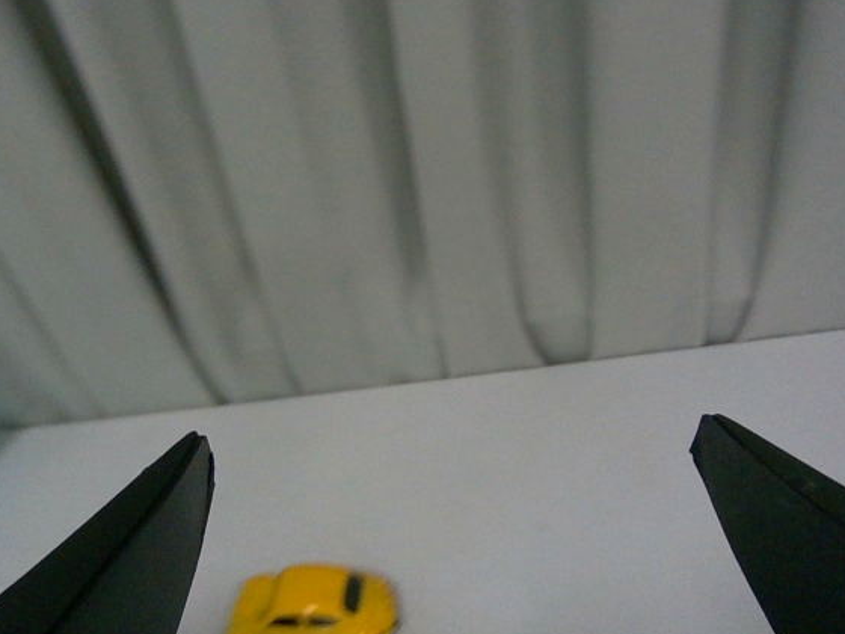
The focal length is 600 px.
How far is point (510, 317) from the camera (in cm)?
51.2
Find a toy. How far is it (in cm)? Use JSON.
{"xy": [314, 609], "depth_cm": 35.5}
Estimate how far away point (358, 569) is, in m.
0.414
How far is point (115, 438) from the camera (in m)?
0.599
